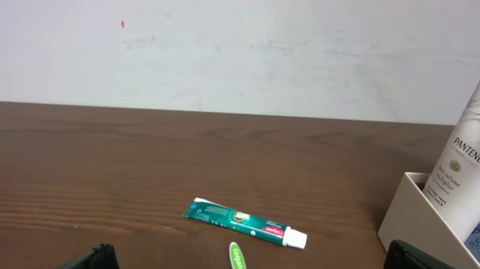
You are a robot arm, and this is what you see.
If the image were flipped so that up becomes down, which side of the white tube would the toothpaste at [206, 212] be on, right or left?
left

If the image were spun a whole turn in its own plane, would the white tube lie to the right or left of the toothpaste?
right

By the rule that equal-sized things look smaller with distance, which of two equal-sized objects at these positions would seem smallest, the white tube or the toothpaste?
the toothpaste

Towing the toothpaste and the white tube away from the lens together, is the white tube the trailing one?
yes

